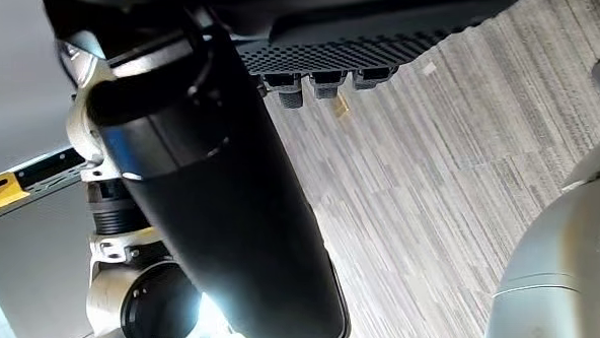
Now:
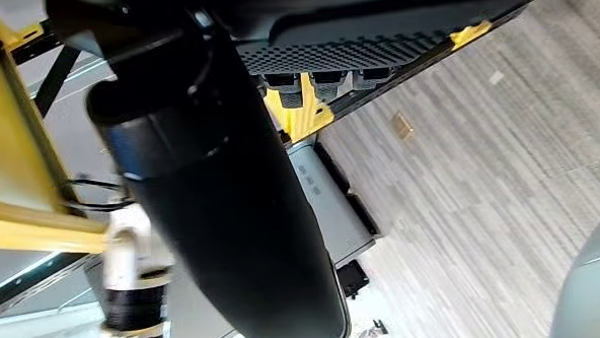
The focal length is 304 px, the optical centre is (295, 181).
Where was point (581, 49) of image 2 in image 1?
[505, 53]
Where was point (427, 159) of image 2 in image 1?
[357, 140]
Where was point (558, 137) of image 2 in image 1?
[472, 133]
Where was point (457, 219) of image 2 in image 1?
[378, 199]
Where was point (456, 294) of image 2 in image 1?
[368, 266]
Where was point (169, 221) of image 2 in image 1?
on the gripper
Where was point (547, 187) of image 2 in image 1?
[456, 177]
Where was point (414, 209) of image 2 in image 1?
[341, 186]
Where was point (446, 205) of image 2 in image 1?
[370, 185]
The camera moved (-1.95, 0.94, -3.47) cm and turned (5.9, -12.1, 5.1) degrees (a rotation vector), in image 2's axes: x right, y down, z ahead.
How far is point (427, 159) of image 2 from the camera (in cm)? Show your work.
Same point in image 1: (357, 140)
Lens distortion: small
With the camera's turn undone = (357, 140) rotated by (-5.9, 12.1, -5.1) degrees = (424, 161)
Disparity in x = 424 − 427 = -3 px, too small to triangulate
Depth ≈ 128.1 cm
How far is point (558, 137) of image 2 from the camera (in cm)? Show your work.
Same point in image 1: (472, 133)
Lens distortion: small
With the camera's turn undone = (472, 133) rotated by (-5.9, 12.1, -5.1) degrees = (563, 139)
Disparity in x = 563 − 558 = 5 px, too small to triangulate
Depth ≈ 73.8 cm
